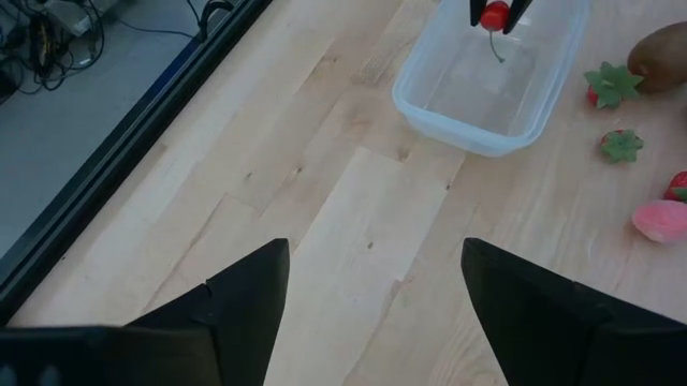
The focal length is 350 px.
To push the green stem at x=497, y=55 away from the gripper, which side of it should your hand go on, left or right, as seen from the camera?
left
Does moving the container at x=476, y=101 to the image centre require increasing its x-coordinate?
no
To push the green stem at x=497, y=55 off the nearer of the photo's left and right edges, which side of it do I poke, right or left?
left
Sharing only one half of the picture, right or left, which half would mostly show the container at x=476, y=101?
right
